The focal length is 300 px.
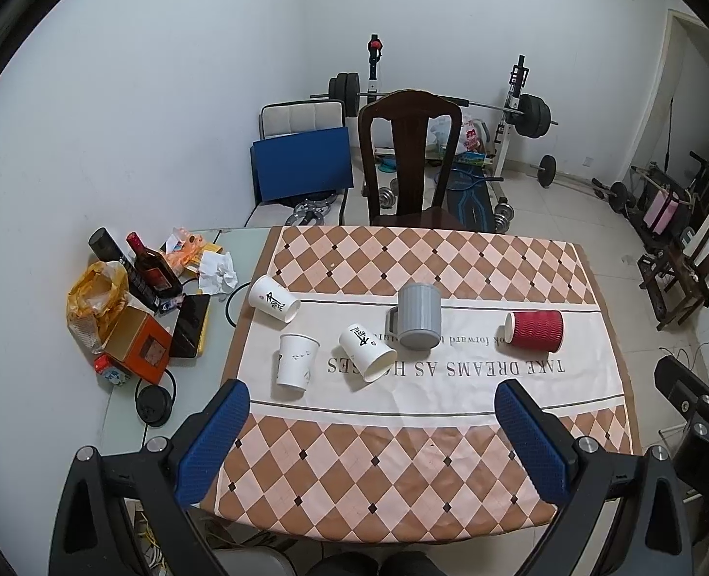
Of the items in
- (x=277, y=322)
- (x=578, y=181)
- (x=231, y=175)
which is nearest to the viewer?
(x=277, y=322)

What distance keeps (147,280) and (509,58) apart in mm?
2279

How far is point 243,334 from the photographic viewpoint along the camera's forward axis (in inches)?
20.63

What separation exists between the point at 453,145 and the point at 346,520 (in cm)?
114.9

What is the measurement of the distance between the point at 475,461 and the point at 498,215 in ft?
4.967

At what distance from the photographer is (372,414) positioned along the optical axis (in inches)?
16.89

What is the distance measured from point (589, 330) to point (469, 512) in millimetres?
438

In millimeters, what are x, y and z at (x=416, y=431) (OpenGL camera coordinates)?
(92, -217, -408)

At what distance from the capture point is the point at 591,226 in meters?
1.681

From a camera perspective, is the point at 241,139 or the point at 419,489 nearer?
the point at 419,489

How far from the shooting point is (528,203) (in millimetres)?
1805

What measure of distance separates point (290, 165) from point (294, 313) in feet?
2.748

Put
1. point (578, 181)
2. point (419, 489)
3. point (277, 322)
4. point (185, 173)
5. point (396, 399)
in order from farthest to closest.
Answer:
point (578, 181) > point (185, 173) > point (277, 322) > point (396, 399) > point (419, 489)

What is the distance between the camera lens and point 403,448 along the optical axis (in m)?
0.393

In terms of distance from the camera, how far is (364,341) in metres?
0.446

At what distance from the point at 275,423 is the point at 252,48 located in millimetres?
1268

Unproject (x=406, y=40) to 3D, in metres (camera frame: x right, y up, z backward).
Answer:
(0.302, 1.600, -1.411)

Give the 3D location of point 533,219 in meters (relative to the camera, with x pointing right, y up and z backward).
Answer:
(1.185, 0.460, -1.695)

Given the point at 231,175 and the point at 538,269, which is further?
the point at 231,175

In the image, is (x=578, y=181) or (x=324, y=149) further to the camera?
(x=578, y=181)

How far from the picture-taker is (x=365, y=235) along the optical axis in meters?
0.659

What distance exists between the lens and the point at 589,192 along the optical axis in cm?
197.2

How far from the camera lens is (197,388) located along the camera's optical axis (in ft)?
1.527
